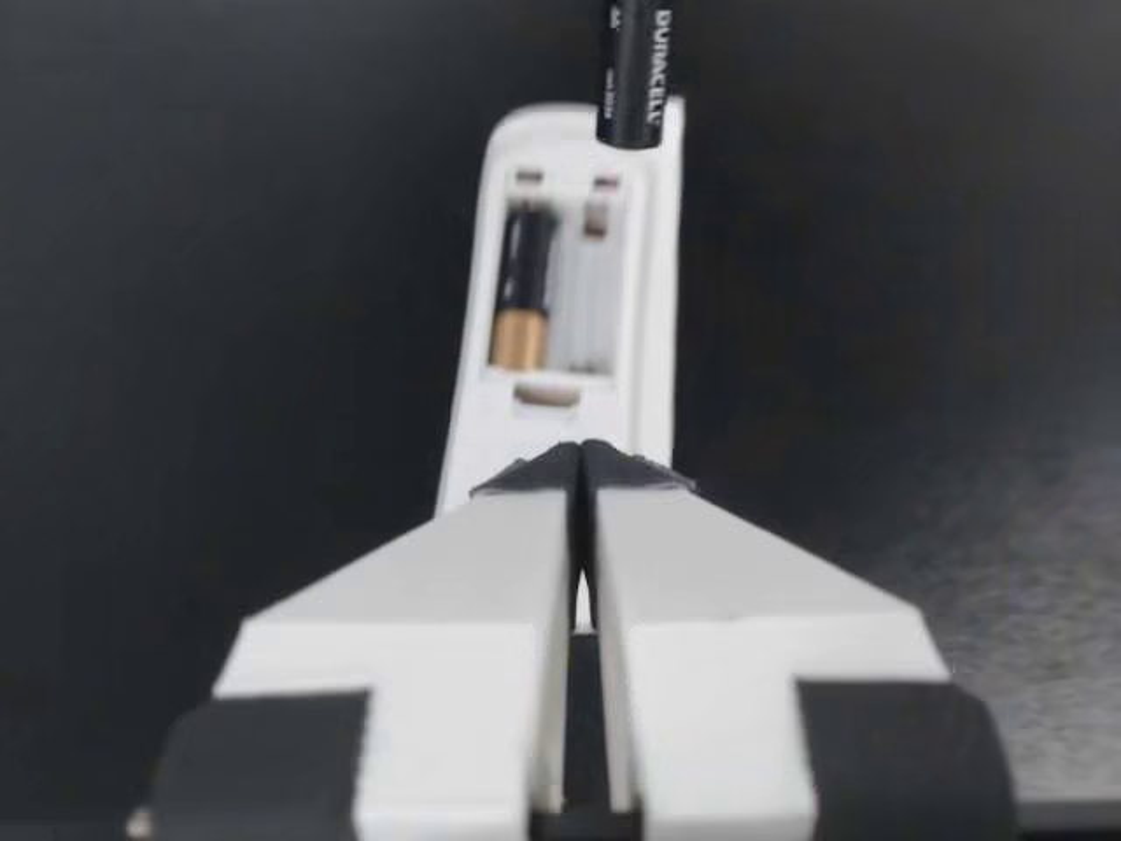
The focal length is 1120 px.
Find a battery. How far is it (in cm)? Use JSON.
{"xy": [519, 340], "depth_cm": 28.0}
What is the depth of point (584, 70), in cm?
32.0
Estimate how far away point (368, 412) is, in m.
0.279
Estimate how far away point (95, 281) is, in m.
0.292
